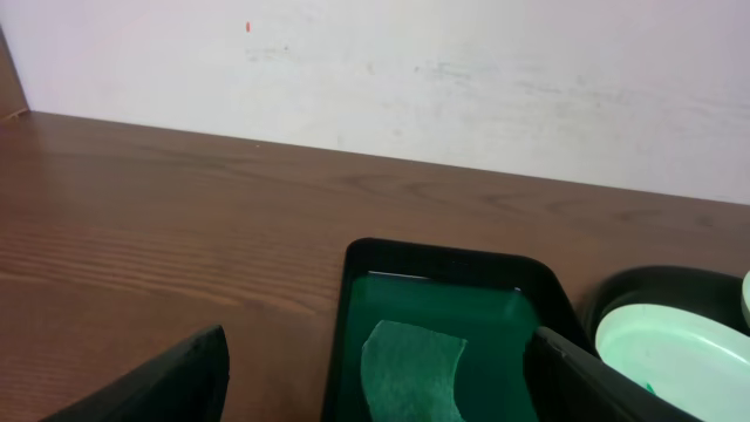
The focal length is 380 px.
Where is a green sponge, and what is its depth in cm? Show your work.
Pixel: (410, 353)
Opposite edges: (361, 370), (453, 374)
Apparent size = √((453 - 361)² + (374 - 370)²) = 92 px
Real size ≈ 6.1 cm
Distance = focal length · real size / apparent size = 380 · 6.1 / 92 = 25.2 cm
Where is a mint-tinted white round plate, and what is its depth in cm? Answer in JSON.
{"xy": [681, 353], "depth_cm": 31.6}
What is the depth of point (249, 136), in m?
0.62
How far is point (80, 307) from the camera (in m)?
0.29
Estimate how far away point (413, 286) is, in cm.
35.5
